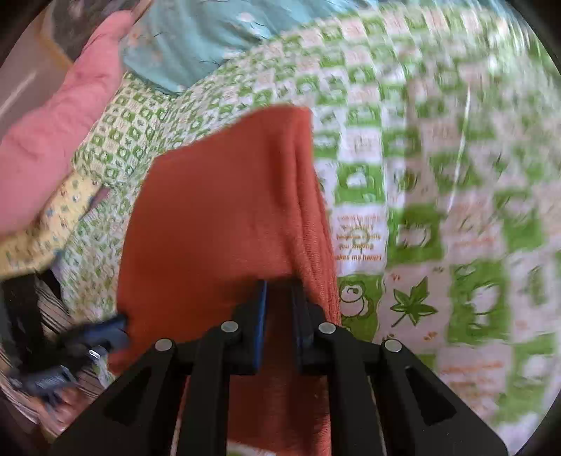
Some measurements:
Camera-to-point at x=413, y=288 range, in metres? Somewhere near 0.102 m.
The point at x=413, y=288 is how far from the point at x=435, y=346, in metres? That's roughly 0.038 m.
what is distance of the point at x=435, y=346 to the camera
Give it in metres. That's 0.074 m.
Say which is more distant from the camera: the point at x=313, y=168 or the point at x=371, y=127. The more distant is the point at x=371, y=127.
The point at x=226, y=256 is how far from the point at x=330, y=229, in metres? approx 0.074 m
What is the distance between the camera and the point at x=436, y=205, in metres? Maybe 0.116 m.
